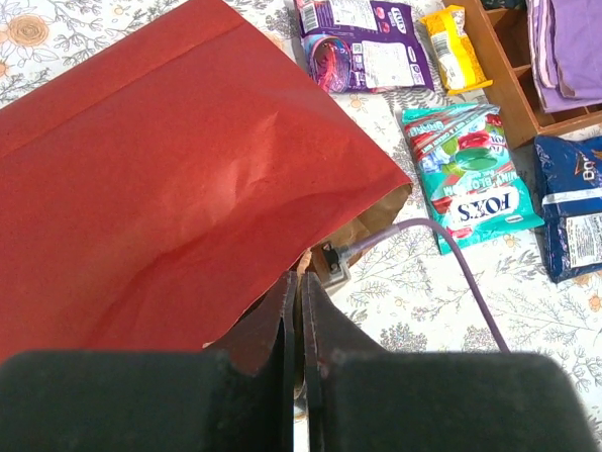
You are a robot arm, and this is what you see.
- Quick one: depth of the point at (290,18)? Tell me briefly.
- I'd say 49.6cm.
- Quick one: depth of the point at (418,105)? Tell me briefly.
- I'd say 50.2cm.
- Quick one: depth of the point at (547,328)? Tell me briefly.
- I'd say 46.3cm.
- Quick one: depth of the point at (157,232)? Tell me briefly.
- I'd say 24.1cm.
- Quick one: depth of the point at (19,8)? Tell me briefly.
- I'd say 43.4cm.
- Quick one: depth of the point at (38,170)? Tell me briefly.
- I'd say 24.9cm.
- What is the depth value of the point at (225,245)? Tell me briefly.
- The depth is 23.8cm.
